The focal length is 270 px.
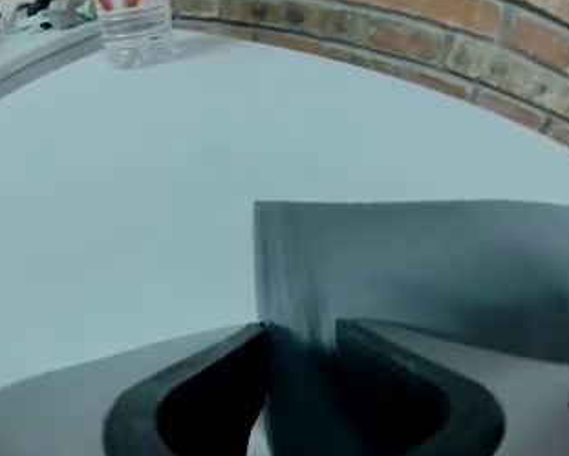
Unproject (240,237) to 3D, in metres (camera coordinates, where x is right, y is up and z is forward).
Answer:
(-0.023, -0.005, 0.145)

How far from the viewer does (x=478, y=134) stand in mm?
228

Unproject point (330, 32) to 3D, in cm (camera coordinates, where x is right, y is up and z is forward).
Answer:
(6.6, 28.7, 34.2)

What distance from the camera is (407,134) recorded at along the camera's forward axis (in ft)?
0.710

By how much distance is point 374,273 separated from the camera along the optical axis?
0.125 meters

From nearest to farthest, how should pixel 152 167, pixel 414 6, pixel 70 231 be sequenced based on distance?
pixel 70 231, pixel 152 167, pixel 414 6

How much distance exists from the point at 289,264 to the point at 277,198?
4.9 centimetres

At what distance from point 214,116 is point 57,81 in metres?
0.259

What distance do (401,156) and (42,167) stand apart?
10.96 inches

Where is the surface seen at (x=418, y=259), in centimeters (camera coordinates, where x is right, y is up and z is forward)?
(6.6, -1.6, 12.9)

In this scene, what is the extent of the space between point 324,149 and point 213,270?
120mm

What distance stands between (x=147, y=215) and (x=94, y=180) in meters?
0.057

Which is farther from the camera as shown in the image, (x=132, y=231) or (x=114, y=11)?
(x=114, y=11)

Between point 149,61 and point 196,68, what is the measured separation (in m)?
0.066

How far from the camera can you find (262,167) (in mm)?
180

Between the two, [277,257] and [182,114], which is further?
[182,114]

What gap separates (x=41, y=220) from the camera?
14.4 cm

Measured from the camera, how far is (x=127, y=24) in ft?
0.785

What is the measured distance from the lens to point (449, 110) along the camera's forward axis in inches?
10.07

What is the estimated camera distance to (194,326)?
0.116 meters

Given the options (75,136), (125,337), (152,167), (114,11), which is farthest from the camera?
(114,11)

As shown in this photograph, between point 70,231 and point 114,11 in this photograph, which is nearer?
point 70,231

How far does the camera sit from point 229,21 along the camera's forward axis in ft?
1.281
